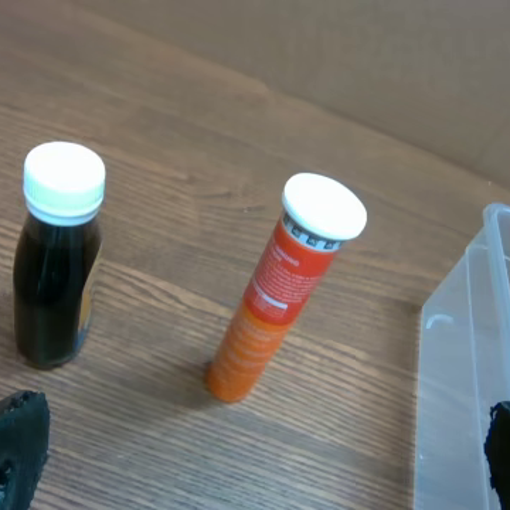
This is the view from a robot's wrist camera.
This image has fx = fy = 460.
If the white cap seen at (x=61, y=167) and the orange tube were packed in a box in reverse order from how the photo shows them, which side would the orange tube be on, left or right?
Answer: left
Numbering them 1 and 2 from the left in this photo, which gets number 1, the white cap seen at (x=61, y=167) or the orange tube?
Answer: the white cap
